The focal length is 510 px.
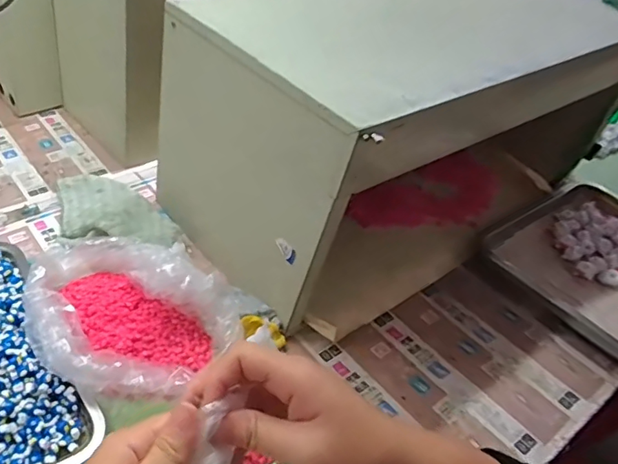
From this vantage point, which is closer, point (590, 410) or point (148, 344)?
point (148, 344)

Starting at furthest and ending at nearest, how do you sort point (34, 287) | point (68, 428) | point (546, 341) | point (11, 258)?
point (546, 341) → point (11, 258) → point (34, 287) → point (68, 428)

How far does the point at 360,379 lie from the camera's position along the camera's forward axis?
1.884 feet

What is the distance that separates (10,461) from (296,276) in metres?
0.320

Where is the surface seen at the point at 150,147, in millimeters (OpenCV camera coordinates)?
(-227, -121, 708)

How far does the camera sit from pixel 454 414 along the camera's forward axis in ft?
1.845

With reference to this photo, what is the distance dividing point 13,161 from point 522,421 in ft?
2.419

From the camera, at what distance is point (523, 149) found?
2.593 feet

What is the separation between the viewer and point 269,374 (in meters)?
0.286

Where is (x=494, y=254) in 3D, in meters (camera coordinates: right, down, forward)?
(0.223, 0.030, 0.704)

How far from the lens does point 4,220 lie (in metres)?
0.618

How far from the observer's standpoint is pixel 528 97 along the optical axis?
0.808m

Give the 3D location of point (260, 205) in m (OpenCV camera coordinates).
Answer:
(-0.053, -0.027, 0.537)

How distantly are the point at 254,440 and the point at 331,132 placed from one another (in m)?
0.255

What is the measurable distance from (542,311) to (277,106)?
420 millimetres

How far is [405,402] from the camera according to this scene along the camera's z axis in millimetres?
560

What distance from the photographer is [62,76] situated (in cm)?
79.9

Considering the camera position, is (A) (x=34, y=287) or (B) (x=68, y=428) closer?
(B) (x=68, y=428)

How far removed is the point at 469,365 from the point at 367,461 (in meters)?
0.367

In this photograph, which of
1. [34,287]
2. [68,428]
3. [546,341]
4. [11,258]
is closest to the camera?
[68,428]

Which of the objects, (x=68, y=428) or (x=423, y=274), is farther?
(x=423, y=274)

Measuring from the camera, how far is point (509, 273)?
0.689m

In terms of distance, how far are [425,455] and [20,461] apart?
13.41 inches
